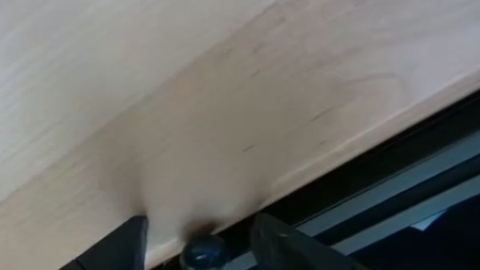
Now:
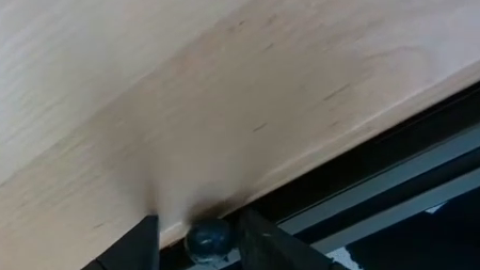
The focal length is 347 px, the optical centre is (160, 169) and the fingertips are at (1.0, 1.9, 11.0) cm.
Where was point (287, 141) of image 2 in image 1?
[278, 160]
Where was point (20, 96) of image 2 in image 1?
[19, 119]
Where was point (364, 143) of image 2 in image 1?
[349, 162]
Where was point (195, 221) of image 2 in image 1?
[190, 237]
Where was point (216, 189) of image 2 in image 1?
[210, 207]
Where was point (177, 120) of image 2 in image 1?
[172, 140]
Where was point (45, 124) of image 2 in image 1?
[42, 145]
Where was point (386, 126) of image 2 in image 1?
[369, 145]
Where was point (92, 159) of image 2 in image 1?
[88, 179]
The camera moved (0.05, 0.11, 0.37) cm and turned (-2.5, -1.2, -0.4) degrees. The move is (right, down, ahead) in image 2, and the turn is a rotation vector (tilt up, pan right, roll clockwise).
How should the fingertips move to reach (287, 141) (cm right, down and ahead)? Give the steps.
Same point in image 1: (278, 160)
Lens distortion: small
With the camera's turn undone = (278, 160) rotated by (2.5, 1.2, 0.4) degrees = (287, 146)
Disparity in y = 146 - 141 = 5 px, too small to triangulate
Depth by eye: about 9.6 cm
Right of the camera = (x - centre x) * depth / focal length = (287 - 160) * 9.6 / 347 = 3.5 cm
Down from the camera = (y - centre y) * depth / focal length = (141 - 169) * 9.6 / 347 = -0.8 cm
From the fingertips = (right, down, depth) - fingertips = (3.5, -0.8, 9.6) - (1.0, 1.9, 11.0) = (2.5, -2.7, -1.4) cm
If I closed now, would that point be between the fingertips? no
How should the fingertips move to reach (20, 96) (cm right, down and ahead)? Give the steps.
Same point in image 1: (19, 119)
Lens distortion: small
With the camera's turn undone = (19, 119) rotated by (2.5, 1.2, 0.4) degrees = (27, 103)
Disparity in x = 27 - 20 = 7 px, too small to triangulate
Depth by eye: about 9.3 cm
Right of the camera = (x - centre x) * depth / focal length = (20 - 160) * 9.3 / 347 = -3.8 cm
Down from the camera = (y - centre y) * depth / focal length = (96 - 169) * 9.3 / 347 = -2.0 cm
From the fingertips = (right, down, depth) - fingertips = (-3.8, -2.0, 9.3) - (1.0, 1.9, 11.0) = (-4.8, -3.9, -1.7) cm
If I closed now, would that point be between the fingertips? no
